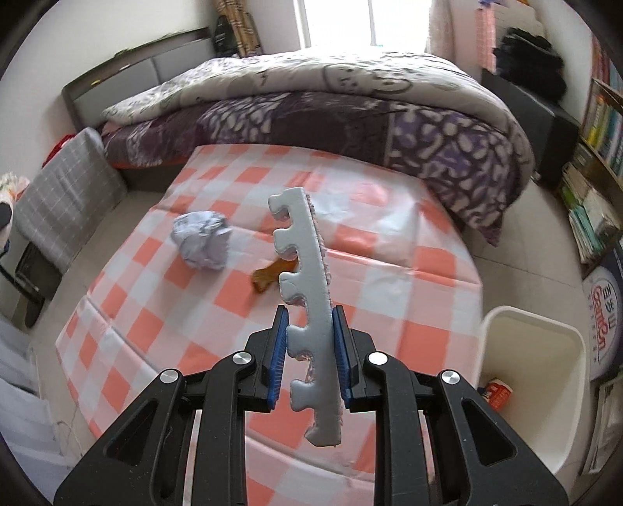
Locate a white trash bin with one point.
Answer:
(533, 366)

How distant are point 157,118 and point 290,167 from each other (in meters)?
0.769

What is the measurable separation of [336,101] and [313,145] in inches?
4.42

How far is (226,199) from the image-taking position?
0.396 metres

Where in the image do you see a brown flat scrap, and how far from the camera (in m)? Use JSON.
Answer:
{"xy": [273, 272], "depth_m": 0.279}

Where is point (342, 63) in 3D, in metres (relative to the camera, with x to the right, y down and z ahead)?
(0.076, -0.470, 0.447)

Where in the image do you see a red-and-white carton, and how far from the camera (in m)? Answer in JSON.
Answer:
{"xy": [496, 390], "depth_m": 0.292}

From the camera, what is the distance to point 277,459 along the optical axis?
0.546ft

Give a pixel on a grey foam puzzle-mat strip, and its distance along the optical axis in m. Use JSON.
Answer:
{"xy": [319, 313], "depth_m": 0.110}

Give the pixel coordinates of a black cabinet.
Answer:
[537,116]

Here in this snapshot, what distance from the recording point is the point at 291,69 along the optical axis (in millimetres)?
477

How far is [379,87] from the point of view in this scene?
410 millimetres

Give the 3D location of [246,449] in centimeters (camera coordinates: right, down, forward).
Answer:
(-6.4, 19.3, 17.3)

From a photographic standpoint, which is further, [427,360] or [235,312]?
[235,312]

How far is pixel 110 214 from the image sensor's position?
3.236ft

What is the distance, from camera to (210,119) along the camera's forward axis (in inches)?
21.43

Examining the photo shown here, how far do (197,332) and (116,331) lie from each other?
16.5cm

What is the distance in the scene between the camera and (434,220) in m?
0.332

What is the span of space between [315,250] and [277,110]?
1.598 feet

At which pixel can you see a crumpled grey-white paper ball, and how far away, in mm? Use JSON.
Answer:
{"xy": [202, 239], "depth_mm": 281}

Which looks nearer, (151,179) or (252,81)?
(252,81)

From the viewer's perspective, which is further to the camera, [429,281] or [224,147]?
[224,147]

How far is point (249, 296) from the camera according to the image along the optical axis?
28.3cm
